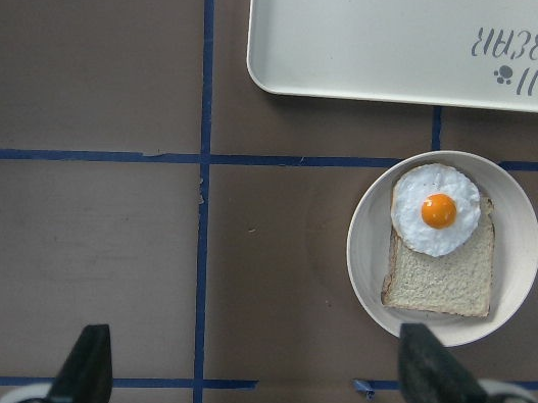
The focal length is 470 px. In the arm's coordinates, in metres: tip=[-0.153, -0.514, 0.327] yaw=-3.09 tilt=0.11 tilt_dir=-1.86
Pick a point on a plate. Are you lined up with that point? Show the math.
Plate: at (514, 216)
Where the gripper would land: (217, 219)
Gap right in the image ≈ 0.299 m
Gap up in the image ≈ 0.000 m
Image right, in the arm's axes = (cos(yaw), sin(yaw)) = (cos(-3.09), sin(-3.09)) = (-0.999, -0.052)
Image up, in the arm's axes = (-sin(yaw), cos(yaw)) = (0.052, -0.999)
Move = gap right × image right + gap up × image up = 0.299 × (-0.999, -0.052) + 0.000 × (0.052, -0.999) = (-0.299, -0.016) m
Target = tip + move = (-0.153, -0.514) + (-0.299, -0.016) = (-0.452, -0.530) m
Distance to move = √((-0.299)² + (-0.016)²) = 0.299 m
Lined up (within 0.02 m)? 0.299 ≥ 0.02, so no
